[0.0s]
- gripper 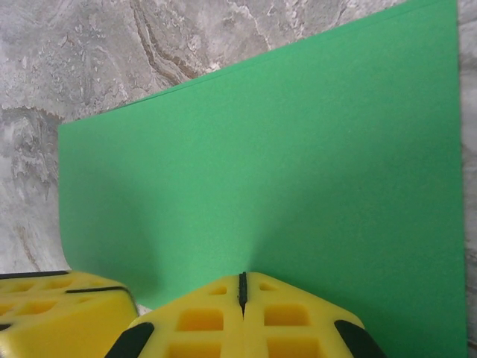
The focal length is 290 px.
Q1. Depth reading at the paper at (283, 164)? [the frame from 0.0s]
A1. around 0.085 m

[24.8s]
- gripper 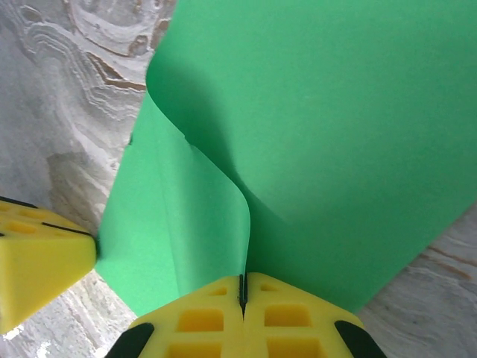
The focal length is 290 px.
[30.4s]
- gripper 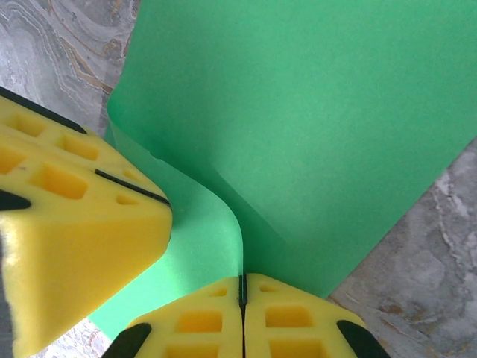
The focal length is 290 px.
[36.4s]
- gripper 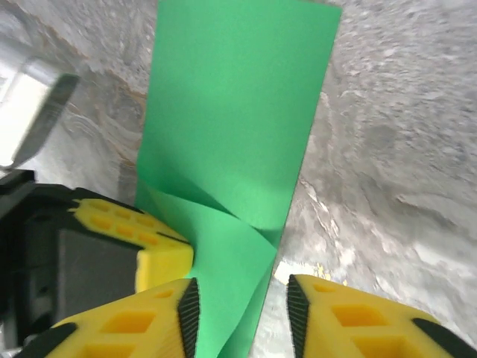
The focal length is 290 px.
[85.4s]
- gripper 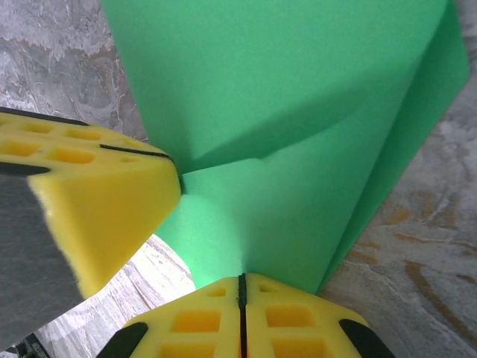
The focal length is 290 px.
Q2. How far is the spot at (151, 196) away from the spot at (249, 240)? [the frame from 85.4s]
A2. around 0.031 m

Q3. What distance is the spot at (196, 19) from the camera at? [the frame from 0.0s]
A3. around 0.107 m

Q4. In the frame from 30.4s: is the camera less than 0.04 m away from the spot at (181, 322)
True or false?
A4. false

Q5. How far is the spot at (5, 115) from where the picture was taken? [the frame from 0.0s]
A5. around 0.285 m

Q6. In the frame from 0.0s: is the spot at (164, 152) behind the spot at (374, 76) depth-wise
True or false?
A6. true

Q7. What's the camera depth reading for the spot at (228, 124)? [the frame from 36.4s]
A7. around 0.145 m

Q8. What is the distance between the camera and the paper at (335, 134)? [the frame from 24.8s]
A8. around 0.076 m

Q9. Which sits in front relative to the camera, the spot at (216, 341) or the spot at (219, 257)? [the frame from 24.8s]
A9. the spot at (216, 341)

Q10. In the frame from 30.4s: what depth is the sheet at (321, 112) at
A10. around 0.073 m

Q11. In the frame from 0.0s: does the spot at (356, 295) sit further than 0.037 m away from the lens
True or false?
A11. true

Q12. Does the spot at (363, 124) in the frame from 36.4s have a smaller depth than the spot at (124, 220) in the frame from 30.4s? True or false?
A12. false

